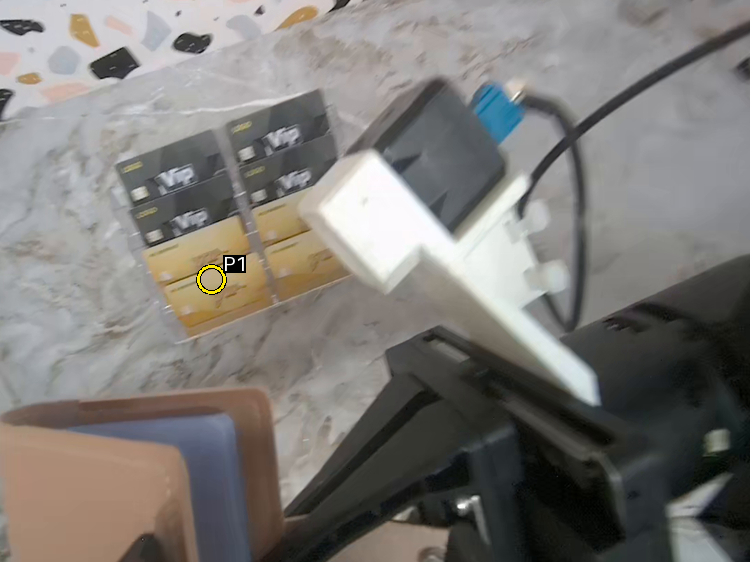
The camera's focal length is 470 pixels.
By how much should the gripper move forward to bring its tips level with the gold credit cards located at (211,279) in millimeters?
Roughly 306 mm
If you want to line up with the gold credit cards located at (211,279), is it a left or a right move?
Left
